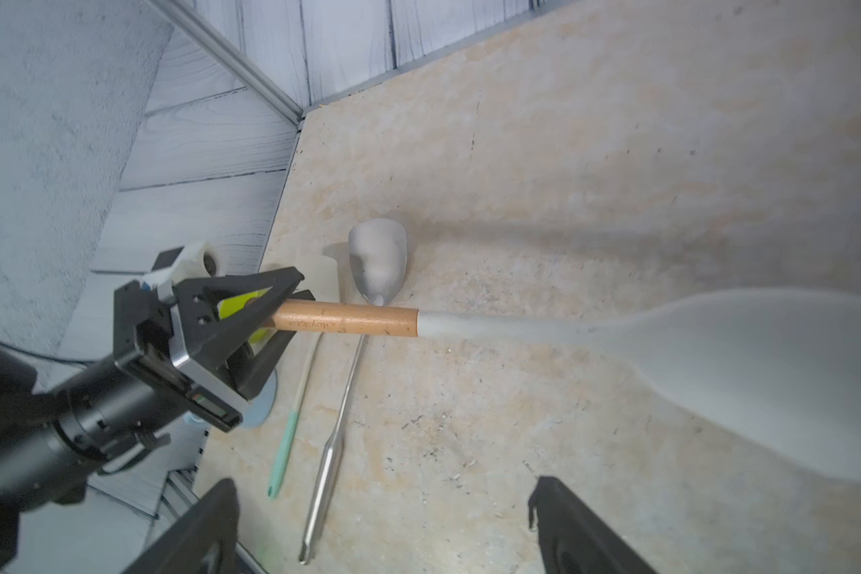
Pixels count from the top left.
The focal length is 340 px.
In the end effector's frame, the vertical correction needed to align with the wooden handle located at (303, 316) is 2.2 centimeters down.
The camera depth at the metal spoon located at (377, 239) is 42.8 centimeters.
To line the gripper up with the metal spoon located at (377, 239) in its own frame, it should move 1.9 centimeters left and 4.7 centimeters down.
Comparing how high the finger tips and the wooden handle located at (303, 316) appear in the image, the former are lower.
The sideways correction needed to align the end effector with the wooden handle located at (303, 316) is 5.7 centimeters left.
